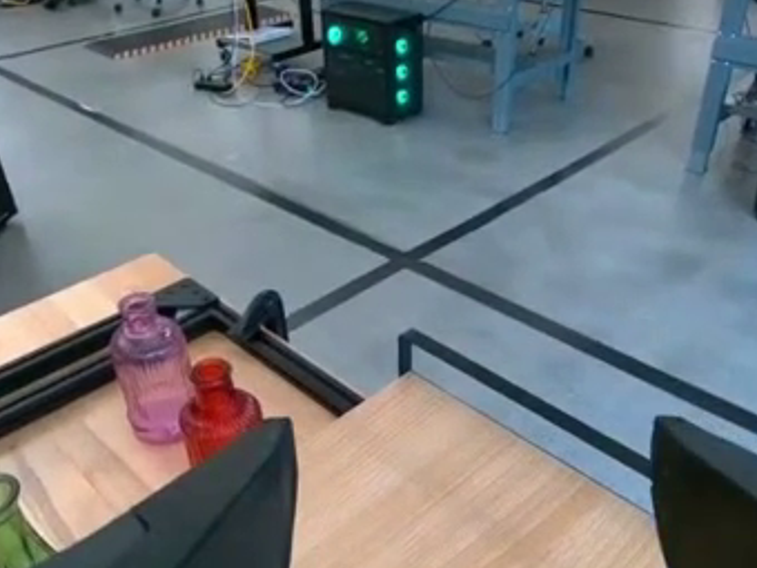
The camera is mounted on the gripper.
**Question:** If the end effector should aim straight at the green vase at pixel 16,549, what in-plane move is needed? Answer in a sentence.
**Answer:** Translate 24.0 centimeters left and 22.0 centimeters down.

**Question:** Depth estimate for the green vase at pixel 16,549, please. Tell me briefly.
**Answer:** 43.0 centimeters, roughly.

